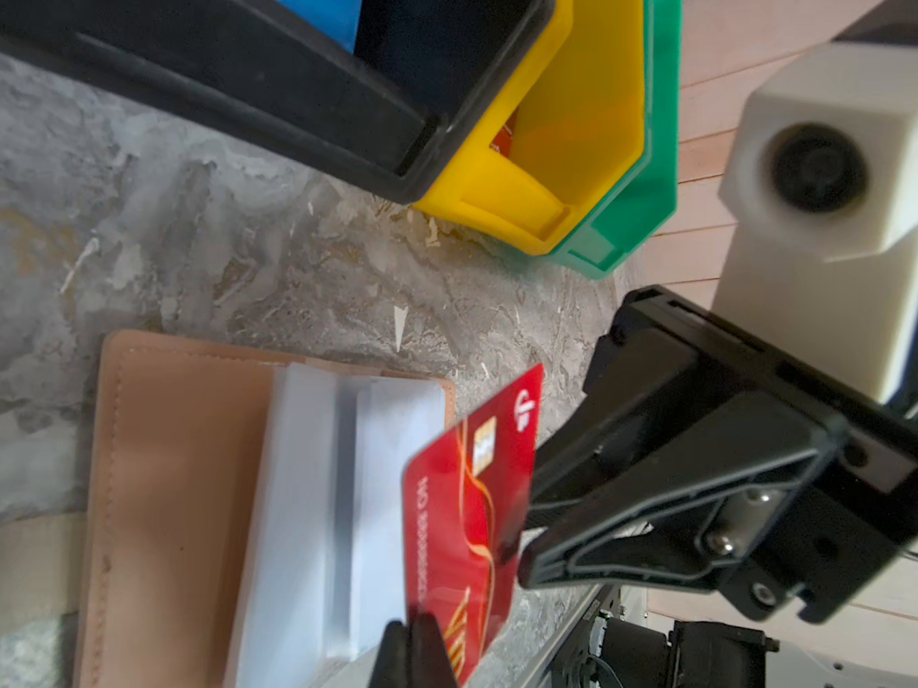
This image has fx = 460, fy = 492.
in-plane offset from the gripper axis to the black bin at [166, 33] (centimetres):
left by 4.6, up by 10.4
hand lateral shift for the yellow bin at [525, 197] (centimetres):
right by 5.2
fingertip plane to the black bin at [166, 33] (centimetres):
4.3
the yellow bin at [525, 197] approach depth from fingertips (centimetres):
15.8
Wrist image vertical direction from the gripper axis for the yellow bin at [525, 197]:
up
